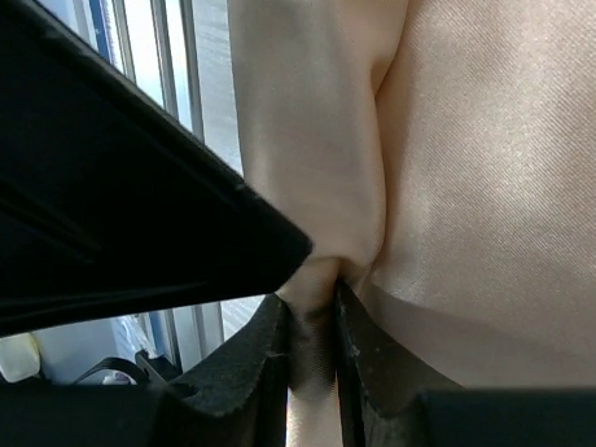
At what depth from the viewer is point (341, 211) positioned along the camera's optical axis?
0.400 feet

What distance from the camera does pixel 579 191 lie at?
8.6 centimetres

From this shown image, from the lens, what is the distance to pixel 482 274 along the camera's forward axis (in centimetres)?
10.6

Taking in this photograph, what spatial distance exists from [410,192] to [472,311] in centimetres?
3.0

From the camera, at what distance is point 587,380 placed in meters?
0.097

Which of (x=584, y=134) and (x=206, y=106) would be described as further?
(x=206, y=106)

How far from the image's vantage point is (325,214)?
12.3 cm

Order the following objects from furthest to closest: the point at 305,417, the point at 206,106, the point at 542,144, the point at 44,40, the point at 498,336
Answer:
the point at 206,106 → the point at 305,417 → the point at 498,336 → the point at 542,144 → the point at 44,40

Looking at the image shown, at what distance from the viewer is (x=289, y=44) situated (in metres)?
0.107

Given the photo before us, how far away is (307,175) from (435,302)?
0.043 metres

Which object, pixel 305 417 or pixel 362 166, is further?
pixel 305 417

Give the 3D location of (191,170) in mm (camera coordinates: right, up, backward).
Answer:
(-16, 8, -78)

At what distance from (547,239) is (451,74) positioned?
0.037 metres

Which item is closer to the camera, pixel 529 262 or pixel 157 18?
pixel 529 262

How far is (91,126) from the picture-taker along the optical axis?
0.072 metres

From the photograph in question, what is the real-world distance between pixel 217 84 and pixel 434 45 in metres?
0.084

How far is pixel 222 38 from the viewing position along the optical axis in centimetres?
15.3

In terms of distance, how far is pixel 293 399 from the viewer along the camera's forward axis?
0.133m

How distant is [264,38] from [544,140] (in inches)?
2.40

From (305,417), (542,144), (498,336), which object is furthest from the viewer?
(305,417)

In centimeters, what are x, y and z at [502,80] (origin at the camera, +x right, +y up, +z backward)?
(3.7, 2.6, -9.1)

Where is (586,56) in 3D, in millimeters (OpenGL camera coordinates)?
(46, 27, -78)

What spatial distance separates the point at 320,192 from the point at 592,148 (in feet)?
0.193
